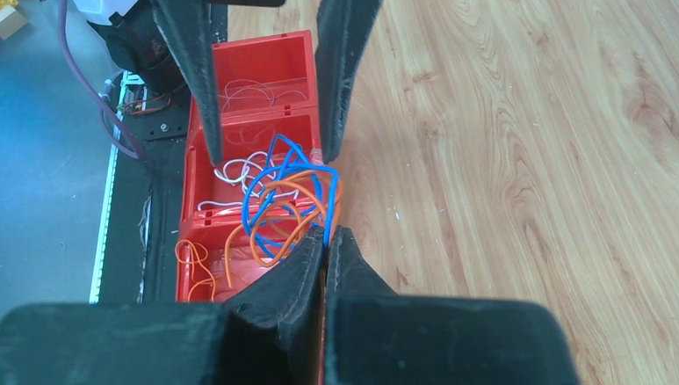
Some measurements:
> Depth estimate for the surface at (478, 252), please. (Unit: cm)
About 42.8cm.
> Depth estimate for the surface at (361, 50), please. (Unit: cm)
About 14.6cm.
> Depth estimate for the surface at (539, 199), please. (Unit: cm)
About 44.5cm.
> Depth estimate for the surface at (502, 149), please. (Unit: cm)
About 47.5cm.
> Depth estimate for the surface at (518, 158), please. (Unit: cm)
About 46.8cm.
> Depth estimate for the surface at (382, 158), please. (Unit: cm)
About 48.7cm.
